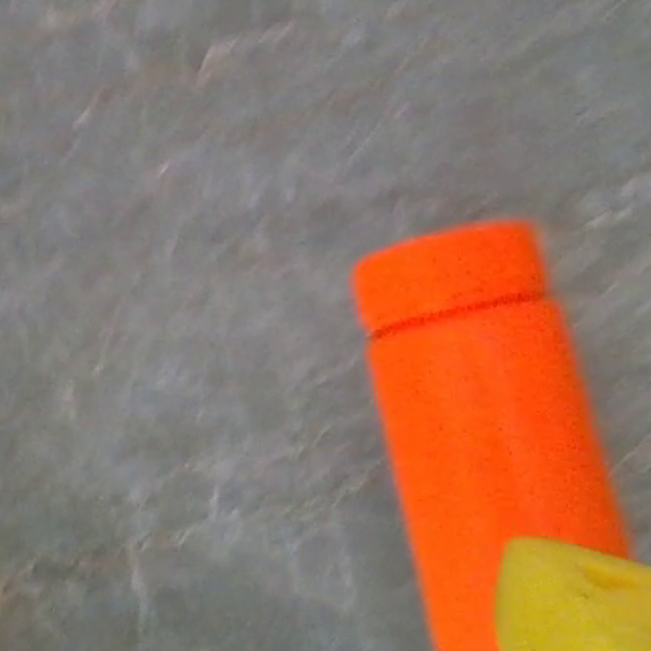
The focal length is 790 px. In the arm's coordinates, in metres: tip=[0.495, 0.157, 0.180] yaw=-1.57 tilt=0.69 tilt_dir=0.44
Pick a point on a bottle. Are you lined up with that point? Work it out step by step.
Bottle: at (490, 445)
Where the gripper would land if lowered straight down: (386, 484)
Gap right in the picture ≈ 0.027 m
Gap up in the picture ≈ 0.011 m
Picture right, in the arm's axes = (cos(yaw), sin(yaw)) = (cos(-1.57), sin(-1.57)) = (0.001, -1.000)
Picture up, in the arm's axes = (-sin(yaw), cos(yaw)) = (1.000, 0.001)
Move = gap right × picture right + gap up × picture up = 0.027 × (0.001, -1.000) + 0.011 × (1.000, 0.001) = (0.011, -0.027) m
New position = tip + move = (0.495, 0.157) + (0.011, -0.027) = (0.506, 0.130) m
Distance to move = √(0.011² + (-0.027)²) = 0.029 m
Lined up (within 0.02 m)? 0.029 ≥ 0.02, so no
